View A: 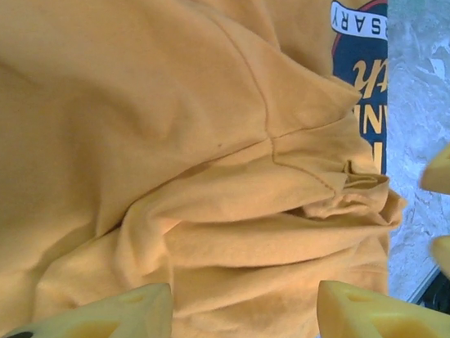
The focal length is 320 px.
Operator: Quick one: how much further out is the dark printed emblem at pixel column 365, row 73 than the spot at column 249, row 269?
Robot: about 9.4 cm
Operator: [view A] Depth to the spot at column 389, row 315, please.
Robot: about 6.7 cm
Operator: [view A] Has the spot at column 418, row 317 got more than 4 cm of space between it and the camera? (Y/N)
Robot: Y
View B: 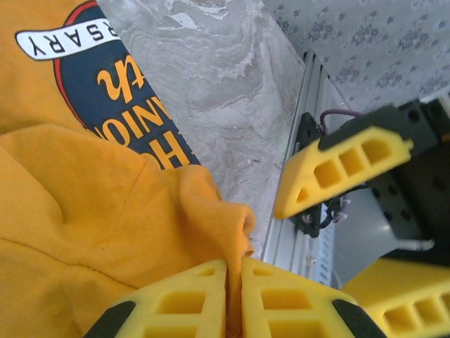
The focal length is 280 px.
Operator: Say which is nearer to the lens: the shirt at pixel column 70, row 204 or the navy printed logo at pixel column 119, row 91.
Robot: the shirt
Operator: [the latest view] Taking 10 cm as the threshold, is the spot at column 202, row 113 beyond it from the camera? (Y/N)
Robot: Y
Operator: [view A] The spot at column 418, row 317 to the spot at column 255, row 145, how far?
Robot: about 10.2 cm
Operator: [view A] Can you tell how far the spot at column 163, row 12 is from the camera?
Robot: about 12.8 cm
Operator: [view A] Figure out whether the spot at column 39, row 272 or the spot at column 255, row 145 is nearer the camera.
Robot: the spot at column 39, row 272
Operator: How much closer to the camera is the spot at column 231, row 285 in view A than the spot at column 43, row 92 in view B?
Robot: 2.4 cm
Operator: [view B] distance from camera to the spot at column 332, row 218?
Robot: about 39.9 cm
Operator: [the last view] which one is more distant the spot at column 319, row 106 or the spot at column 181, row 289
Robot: the spot at column 319, row 106
